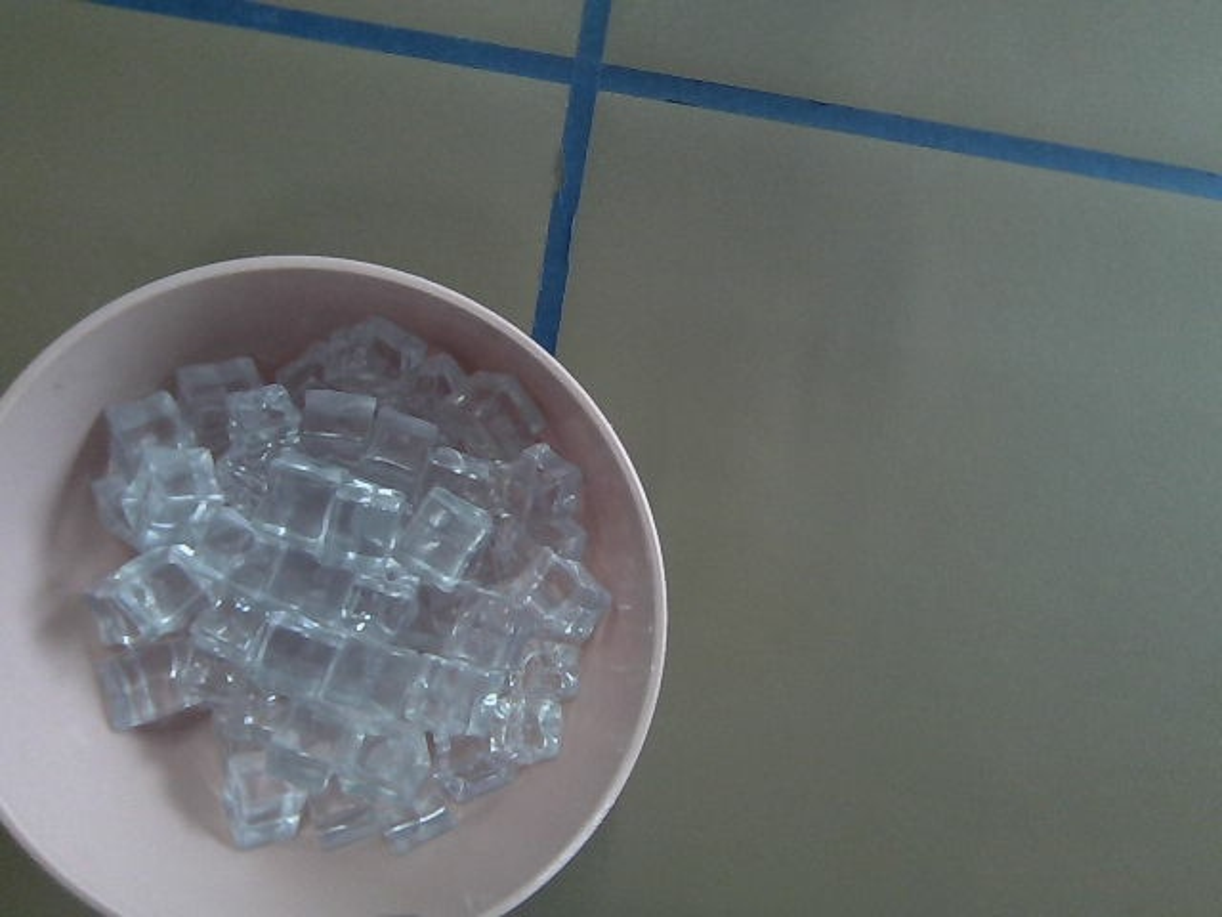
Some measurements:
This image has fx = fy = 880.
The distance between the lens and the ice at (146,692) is 29cm.
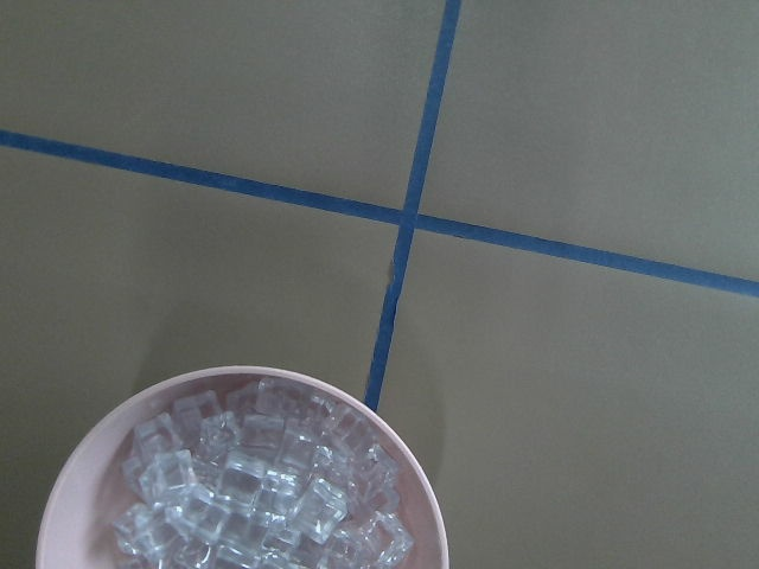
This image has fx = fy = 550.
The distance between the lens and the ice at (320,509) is 31cm.
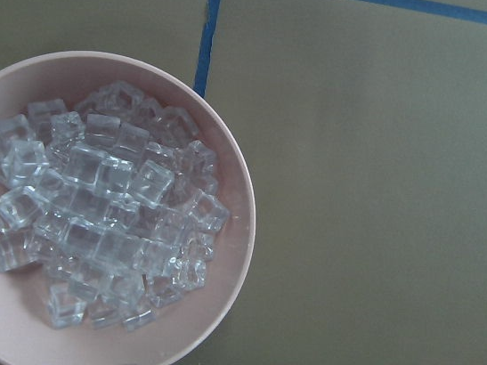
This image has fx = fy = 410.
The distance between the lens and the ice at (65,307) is 29cm.
